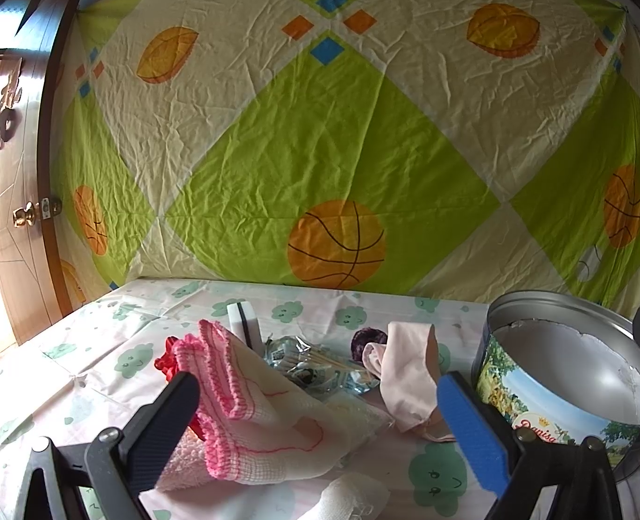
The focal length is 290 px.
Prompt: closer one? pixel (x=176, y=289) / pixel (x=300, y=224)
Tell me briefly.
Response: Between pixel (x=176, y=289) and pixel (x=300, y=224), the one closer to the camera is pixel (x=300, y=224).

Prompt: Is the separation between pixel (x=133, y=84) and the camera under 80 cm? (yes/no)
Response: yes

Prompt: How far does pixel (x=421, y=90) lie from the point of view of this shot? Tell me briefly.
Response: The distance between the lens and pixel (x=421, y=90) is 32.3 cm.

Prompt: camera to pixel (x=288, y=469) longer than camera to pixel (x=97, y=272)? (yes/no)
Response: no

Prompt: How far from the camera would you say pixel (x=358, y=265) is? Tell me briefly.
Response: Pixel (x=358, y=265) is at a depth of 43.0 cm.

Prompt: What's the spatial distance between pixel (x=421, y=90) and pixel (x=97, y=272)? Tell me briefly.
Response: Pixel (x=97, y=272) lies at a distance from pixel (x=421, y=90) of about 78.8 cm.

